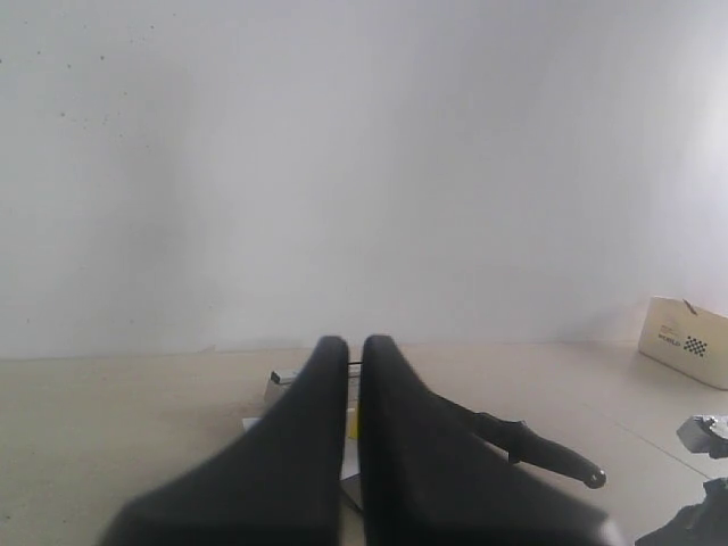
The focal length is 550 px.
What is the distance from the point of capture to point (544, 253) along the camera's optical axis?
1132 millimetres

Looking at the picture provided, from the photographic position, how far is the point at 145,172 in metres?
0.64

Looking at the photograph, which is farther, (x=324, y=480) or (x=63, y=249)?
(x=63, y=249)

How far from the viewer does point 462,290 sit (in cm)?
103.7

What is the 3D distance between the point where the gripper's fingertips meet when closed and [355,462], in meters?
0.46

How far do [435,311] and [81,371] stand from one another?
596mm

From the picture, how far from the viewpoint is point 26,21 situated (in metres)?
0.53

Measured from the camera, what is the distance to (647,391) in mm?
1111

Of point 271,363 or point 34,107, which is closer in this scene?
point 34,107

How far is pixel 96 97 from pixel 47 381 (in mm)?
312

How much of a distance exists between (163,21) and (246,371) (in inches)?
17.29

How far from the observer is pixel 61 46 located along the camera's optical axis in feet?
1.80

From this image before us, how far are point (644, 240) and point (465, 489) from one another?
4.807ft

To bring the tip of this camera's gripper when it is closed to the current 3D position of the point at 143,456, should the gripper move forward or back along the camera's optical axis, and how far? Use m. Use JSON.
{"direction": "forward", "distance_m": 0.407}

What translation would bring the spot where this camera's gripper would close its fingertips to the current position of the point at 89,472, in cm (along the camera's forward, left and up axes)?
(36.8, 23.6, -17.0)

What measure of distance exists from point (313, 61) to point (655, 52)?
0.78 m

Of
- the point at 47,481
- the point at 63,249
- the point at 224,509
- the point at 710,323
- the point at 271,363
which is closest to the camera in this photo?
the point at 224,509

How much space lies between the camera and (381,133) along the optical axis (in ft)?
2.63

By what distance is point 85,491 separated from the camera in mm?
466

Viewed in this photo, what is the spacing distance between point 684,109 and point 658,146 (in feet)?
0.34

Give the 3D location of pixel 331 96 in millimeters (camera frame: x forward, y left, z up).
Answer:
(736, 33, 204)

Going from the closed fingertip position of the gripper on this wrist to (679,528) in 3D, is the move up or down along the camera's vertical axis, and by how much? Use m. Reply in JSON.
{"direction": "down", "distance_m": 0.213}

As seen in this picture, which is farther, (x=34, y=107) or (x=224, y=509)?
(x=34, y=107)

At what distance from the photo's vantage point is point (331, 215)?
2.641ft

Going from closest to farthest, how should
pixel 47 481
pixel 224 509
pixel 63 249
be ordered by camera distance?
pixel 224 509 < pixel 47 481 < pixel 63 249

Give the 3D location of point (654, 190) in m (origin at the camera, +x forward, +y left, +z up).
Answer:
(1.301, -0.702, 0.137)

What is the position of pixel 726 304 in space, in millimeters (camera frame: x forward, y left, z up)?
(1813, -1212, -182)
